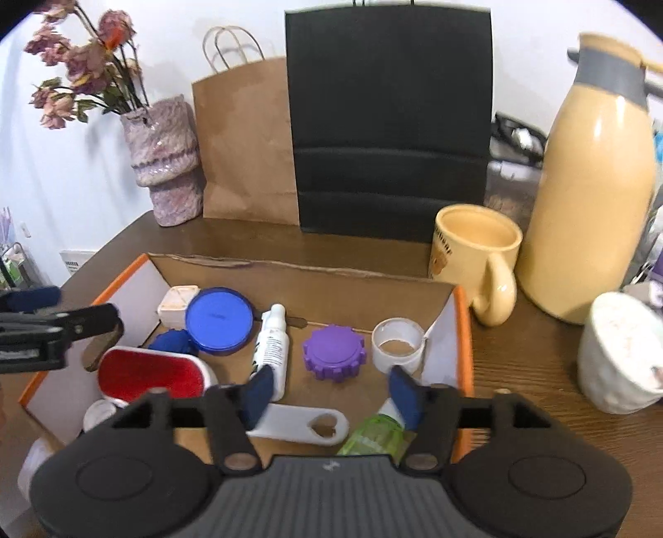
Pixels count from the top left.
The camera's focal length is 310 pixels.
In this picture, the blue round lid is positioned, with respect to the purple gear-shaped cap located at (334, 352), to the left.
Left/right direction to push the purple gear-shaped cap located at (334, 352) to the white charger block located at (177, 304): left.
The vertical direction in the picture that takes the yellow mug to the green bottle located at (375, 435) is down.
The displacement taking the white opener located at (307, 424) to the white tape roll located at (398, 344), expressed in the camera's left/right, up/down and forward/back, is 7.4 cm right, 4.8 cm up and 5.5 cm forward.
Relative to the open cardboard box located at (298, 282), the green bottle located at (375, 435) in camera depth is closer.
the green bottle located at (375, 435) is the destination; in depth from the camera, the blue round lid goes closer
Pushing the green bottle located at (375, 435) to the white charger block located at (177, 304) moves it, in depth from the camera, farther
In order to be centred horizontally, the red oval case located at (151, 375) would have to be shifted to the right.
